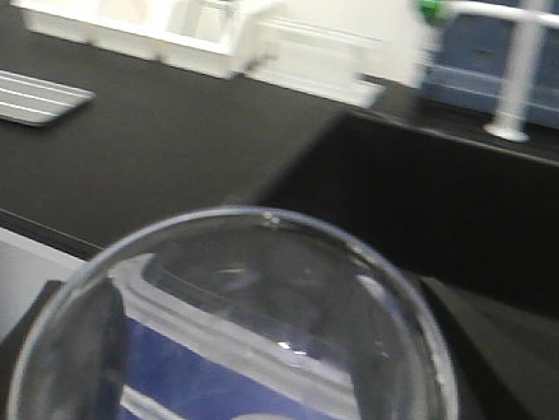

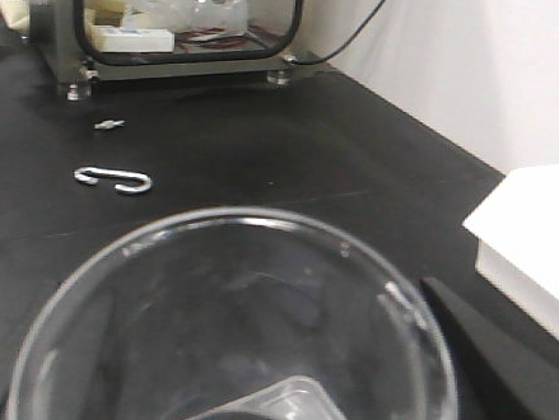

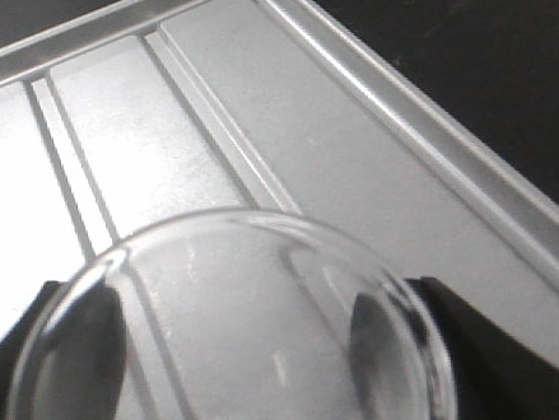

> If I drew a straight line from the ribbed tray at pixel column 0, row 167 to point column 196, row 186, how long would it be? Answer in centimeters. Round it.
7 centimetres.
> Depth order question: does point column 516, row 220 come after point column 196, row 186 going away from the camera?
No.
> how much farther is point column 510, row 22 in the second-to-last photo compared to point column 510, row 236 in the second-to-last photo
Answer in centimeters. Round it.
23 centimetres.
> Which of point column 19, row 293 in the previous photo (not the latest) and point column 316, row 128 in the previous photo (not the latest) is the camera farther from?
Point column 316, row 128 in the previous photo (not the latest).
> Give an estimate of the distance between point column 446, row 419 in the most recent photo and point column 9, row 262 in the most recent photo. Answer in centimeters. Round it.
13 centimetres.
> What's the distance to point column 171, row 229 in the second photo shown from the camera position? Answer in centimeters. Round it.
12 centimetres.
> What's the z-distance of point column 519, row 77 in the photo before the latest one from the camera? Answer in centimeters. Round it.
89 centimetres.
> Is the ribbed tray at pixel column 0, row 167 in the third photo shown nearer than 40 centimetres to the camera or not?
Yes.
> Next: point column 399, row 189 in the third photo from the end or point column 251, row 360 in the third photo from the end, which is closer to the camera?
Point column 251, row 360 in the third photo from the end.
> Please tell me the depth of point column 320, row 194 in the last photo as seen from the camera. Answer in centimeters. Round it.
17 centimetres.
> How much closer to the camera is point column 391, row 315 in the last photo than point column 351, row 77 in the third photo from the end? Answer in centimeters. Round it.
101 centimetres.
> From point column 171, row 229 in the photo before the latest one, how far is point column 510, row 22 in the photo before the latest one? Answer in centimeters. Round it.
88 centimetres.
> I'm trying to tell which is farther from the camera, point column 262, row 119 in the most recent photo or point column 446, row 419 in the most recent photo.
Point column 262, row 119 in the most recent photo.
